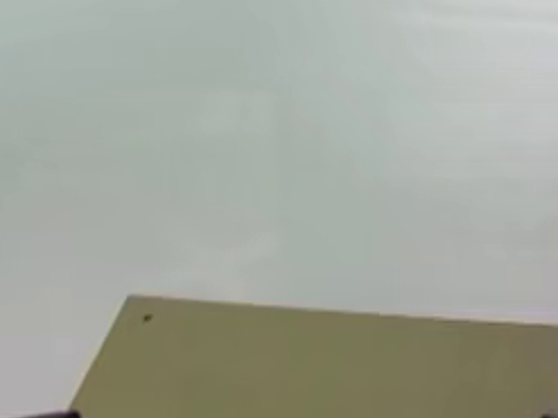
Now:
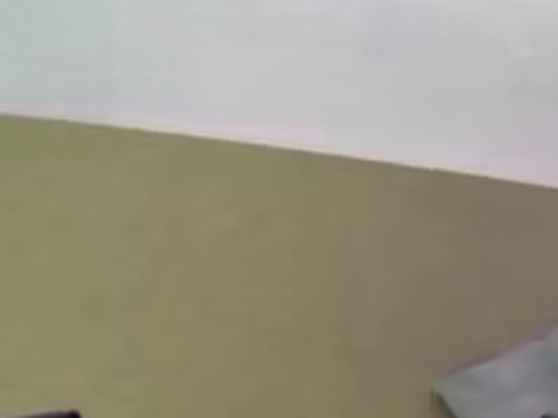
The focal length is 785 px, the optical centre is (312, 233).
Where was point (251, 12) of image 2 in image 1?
[520, 210]
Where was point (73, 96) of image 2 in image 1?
[370, 292]
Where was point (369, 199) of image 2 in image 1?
out of view
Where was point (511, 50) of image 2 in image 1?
out of view
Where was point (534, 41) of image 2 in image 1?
out of view
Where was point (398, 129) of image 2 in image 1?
out of view
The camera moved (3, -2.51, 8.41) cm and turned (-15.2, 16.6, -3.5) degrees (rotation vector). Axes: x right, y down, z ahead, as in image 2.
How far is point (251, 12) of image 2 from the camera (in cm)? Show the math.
Match in image 1: (520, 210)
Lens distortion: too large to triangulate
Depth ~ 45.0 cm
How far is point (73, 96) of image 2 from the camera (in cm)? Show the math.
Match in image 1: (370, 292)
Lens distortion: too large to triangulate
Depth ~ 47.9 cm
